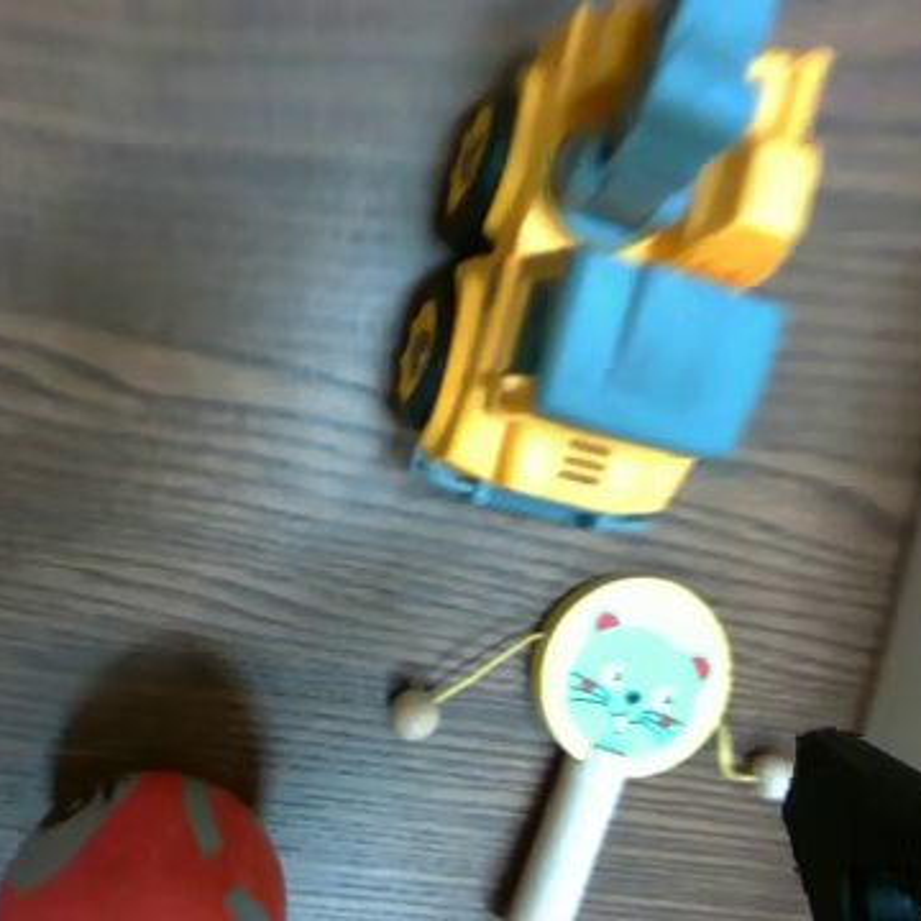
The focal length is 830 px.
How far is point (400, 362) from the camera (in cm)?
19.7
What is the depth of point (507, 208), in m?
0.162
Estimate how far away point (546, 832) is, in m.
0.206
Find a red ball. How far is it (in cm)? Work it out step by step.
Pixel: (162, 855)
Endpoints: (21, 848), (272, 848)
Size in the image = 272 - 21 = 251 px
Real size ~ 4.9 cm
Depth = focal length * real size / size in the image = 830 * 4.9 / 251 = 16.2 cm
